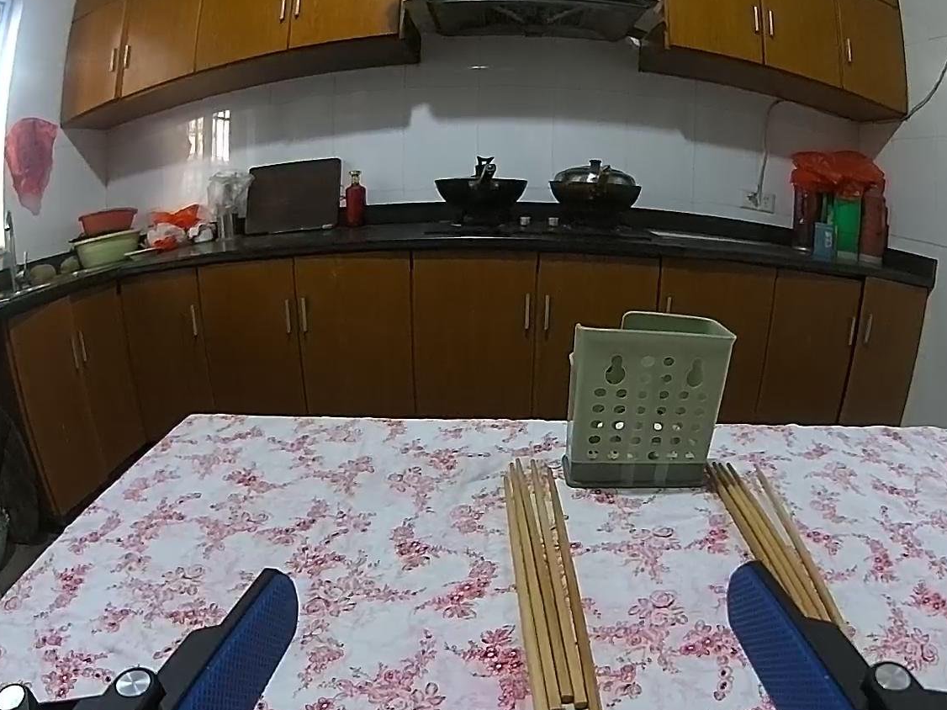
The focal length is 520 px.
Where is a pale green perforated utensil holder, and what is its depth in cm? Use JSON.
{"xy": [648, 385], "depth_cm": 41.8}
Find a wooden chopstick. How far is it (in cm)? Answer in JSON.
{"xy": [516, 552], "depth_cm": 36.8}
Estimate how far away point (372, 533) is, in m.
0.383
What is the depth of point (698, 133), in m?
1.840
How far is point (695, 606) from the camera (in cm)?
31.5
